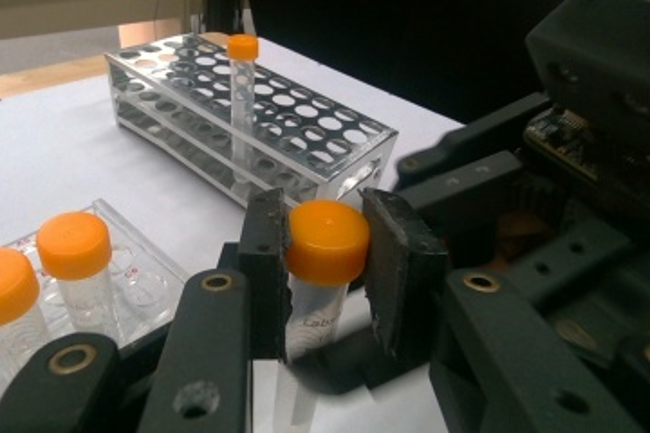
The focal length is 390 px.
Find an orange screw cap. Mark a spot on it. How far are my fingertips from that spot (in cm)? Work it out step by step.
Where the fingertips would meet: at (318, 223), depth ~ 11.2 cm
Orange screw cap: at (71, 237), depth ~ 12.0 cm
Ahead = object depth - fingertip depth = 12.0 - 11.2 = 0.8 cm
Right of the fingertips ~ -7.5 cm
Down from the fingertips ~ 0.4 cm
Distance = sqrt(ahead**2 + right**2 + down**2) = sqrt(0.8**2 + (-7.5)**2 + 0.4**2) = 7.6 cm
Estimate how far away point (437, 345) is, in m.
0.076
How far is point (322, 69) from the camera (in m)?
0.578
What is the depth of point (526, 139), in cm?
12.7
